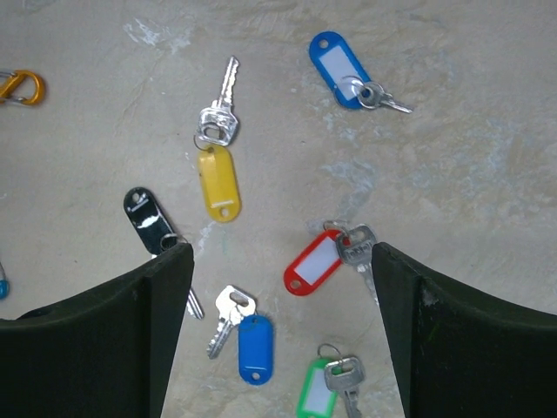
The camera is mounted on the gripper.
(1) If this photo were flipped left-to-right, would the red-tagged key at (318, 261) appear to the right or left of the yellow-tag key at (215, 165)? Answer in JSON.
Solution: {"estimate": "left"}
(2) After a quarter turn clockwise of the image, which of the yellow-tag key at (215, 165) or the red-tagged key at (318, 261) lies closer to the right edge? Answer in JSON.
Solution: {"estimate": "the yellow-tag key"}
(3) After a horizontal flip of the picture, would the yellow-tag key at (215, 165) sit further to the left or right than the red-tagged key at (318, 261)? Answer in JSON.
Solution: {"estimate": "right"}
